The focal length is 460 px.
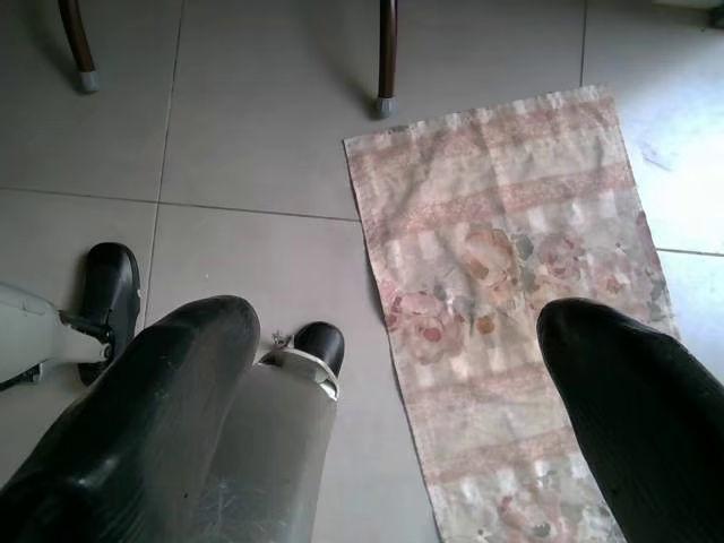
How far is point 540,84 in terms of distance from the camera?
65.7 centimetres

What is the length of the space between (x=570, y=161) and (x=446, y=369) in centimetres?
34.6

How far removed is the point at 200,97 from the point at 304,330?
0.359 m

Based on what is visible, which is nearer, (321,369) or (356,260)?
(321,369)

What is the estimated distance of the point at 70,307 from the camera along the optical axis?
62.3cm

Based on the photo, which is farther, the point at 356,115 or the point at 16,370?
the point at 356,115

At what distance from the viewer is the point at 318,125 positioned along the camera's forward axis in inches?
25.40

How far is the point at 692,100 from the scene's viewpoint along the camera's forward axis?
662mm

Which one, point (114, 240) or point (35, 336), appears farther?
point (114, 240)

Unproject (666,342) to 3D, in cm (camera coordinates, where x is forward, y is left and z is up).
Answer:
(7.2, -4.8, -1.3)

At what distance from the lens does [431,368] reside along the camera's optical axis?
62.8cm

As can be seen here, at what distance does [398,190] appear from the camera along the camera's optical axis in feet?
2.108

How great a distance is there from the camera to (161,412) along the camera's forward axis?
0.060 metres

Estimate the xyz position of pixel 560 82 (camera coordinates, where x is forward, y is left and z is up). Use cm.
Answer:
(65.8, -28.9, 26.2)

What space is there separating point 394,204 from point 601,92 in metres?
0.345

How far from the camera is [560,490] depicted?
0.621 metres

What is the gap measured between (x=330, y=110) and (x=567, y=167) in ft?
1.139

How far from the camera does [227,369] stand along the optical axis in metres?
0.085

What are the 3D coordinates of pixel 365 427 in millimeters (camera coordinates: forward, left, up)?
(623, -7, -225)

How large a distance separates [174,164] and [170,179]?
22mm

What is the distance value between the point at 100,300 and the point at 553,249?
0.616 meters
